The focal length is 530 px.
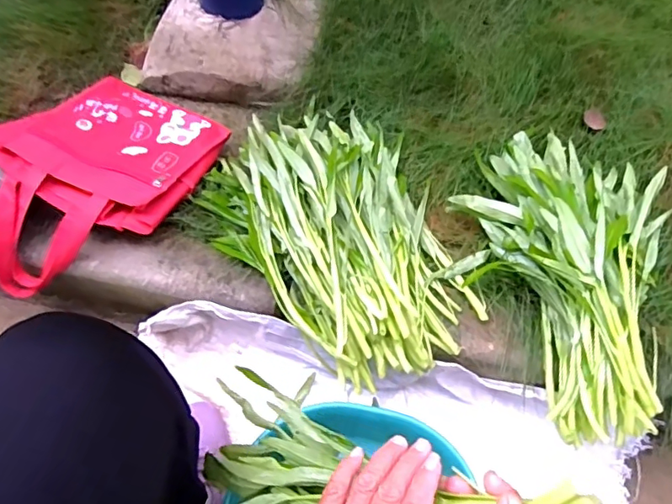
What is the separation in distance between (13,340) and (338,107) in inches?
26.47

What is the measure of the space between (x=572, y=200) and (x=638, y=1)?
613 mm

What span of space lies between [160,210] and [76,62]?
44.3 centimetres

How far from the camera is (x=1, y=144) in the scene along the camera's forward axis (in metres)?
0.756

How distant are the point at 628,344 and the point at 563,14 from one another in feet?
2.431

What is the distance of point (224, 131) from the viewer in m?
0.910

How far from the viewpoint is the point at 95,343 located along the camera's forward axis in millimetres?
399

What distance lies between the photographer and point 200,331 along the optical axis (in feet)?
2.687

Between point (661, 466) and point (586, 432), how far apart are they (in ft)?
0.828

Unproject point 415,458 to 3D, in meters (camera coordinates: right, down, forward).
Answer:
(0.056, 0.144, 0.368)

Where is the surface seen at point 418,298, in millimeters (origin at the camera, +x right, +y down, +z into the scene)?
(114, 64, 727)

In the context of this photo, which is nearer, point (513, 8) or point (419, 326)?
point (419, 326)

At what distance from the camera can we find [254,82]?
97.4 centimetres

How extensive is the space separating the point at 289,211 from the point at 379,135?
25.1 centimetres

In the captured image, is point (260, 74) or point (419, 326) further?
point (260, 74)

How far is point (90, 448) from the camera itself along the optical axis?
373 millimetres

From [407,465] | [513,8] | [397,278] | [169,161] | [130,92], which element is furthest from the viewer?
[513,8]

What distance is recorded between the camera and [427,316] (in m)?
0.717

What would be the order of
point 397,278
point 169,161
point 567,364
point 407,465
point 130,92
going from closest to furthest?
point 407,465, point 567,364, point 397,278, point 169,161, point 130,92

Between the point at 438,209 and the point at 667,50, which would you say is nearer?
the point at 438,209

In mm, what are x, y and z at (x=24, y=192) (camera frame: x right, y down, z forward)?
(-434, -83, 745)

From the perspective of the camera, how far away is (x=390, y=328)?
0.689 metres

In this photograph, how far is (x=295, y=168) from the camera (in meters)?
0.752
